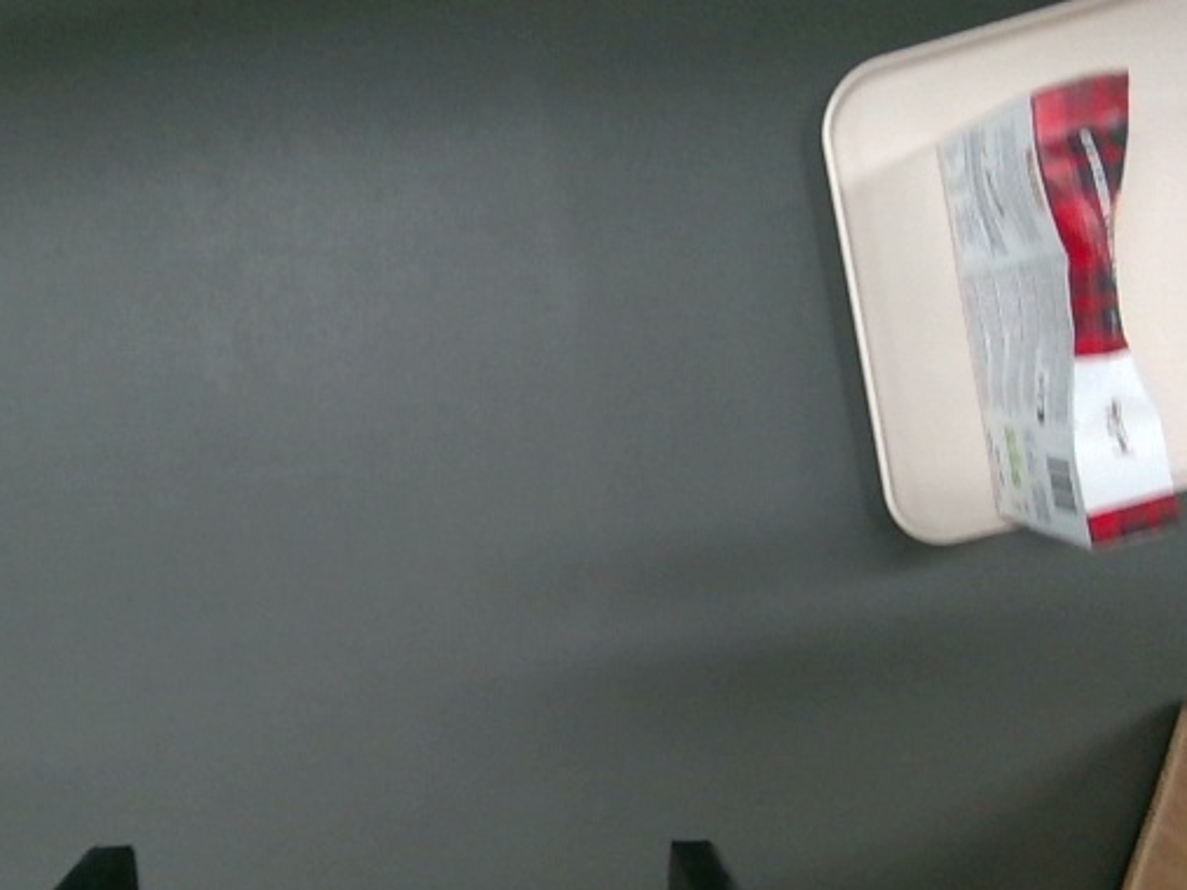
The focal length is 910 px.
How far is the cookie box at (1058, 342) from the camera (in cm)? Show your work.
Actual span ≈ 21.0 cm
Opposite edges: (1029, 100), (1084, 546)
Span in the image = √((1084 − 1029)² + (546 − 100)²) = 449 px
Depth = focal length × actual span / span in the image = 910 × 21.0 / 449 = 42.6 cm
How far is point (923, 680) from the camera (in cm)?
55.4
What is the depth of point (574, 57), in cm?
49.2
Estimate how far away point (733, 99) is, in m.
0.491
